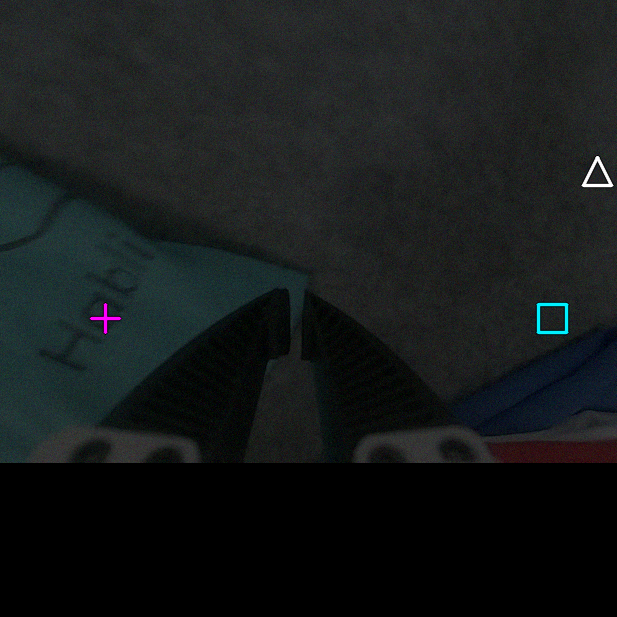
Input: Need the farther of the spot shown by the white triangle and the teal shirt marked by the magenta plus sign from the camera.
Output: The spot shown by the white triangle is deeper.
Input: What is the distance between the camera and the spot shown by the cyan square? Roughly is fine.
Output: About 0.21 metres from the camera.
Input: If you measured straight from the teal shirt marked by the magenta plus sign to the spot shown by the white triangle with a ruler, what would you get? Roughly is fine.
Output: Close to 0.22 metres.
